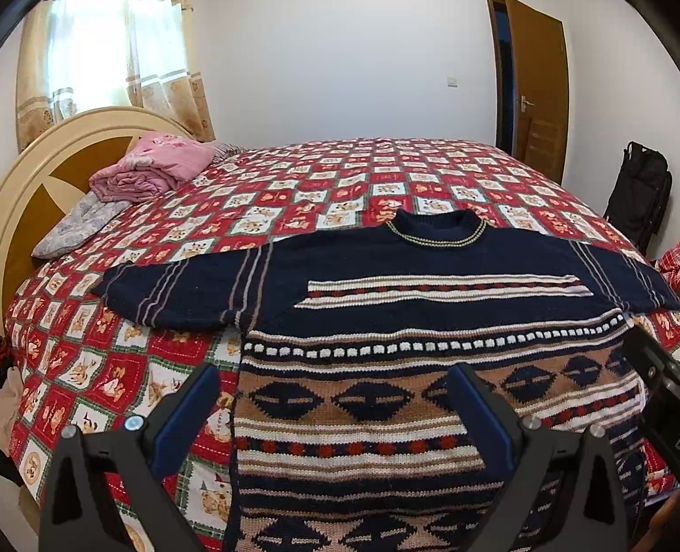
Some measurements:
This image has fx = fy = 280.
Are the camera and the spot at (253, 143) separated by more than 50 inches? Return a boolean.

true

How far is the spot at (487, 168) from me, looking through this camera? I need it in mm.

789 millimetres

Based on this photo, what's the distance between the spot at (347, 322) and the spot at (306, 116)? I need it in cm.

223.0 centimetres

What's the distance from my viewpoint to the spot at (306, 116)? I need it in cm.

199.8 centimetres

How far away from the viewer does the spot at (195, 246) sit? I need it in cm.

46.9 centimetres

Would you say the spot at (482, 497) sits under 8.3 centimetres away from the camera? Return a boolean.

false

